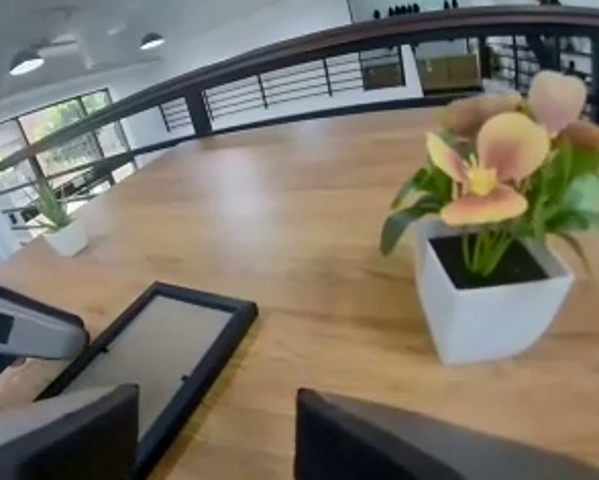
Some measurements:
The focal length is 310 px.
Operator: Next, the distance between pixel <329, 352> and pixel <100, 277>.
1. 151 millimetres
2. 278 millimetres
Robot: 2. 278 millimetres
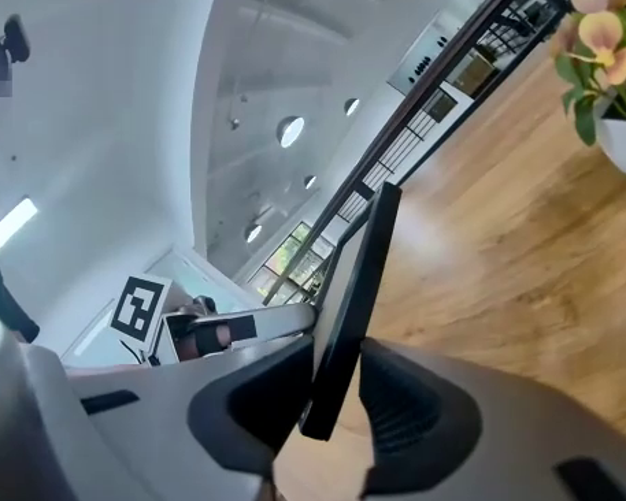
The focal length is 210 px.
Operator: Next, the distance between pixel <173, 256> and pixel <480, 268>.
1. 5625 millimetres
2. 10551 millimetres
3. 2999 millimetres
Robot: 3. 2999 millimetres
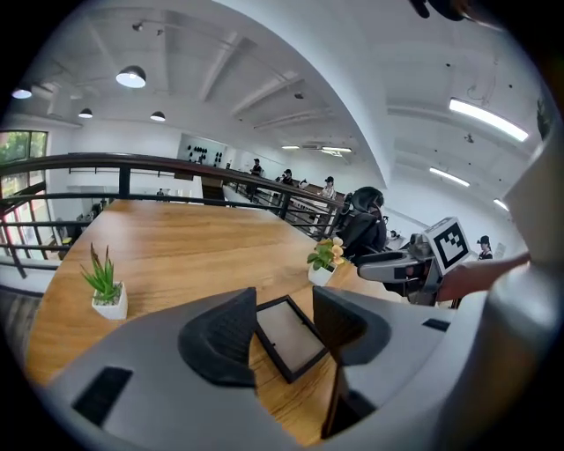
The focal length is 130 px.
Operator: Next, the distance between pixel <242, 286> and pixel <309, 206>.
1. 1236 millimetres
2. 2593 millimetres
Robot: 2. 2593 millimetres
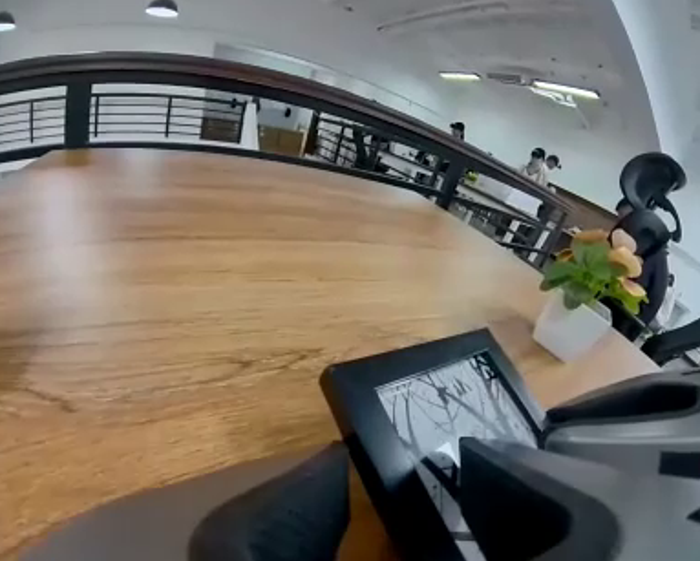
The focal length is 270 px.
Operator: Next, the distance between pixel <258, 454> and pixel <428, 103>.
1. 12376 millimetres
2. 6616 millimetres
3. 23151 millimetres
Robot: 2. 6616 millimetres
